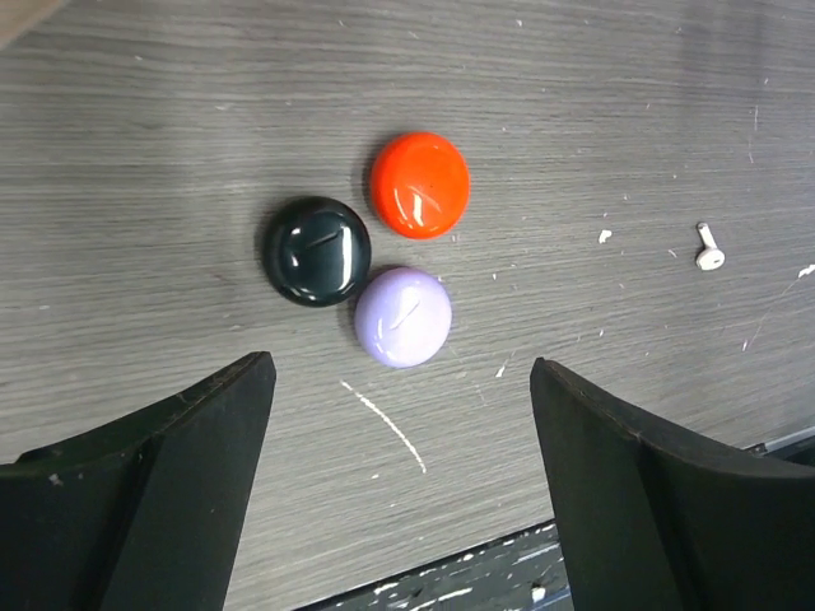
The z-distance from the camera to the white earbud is thirty-four centimetres.
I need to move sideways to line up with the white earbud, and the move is twenty-one centimetres right.
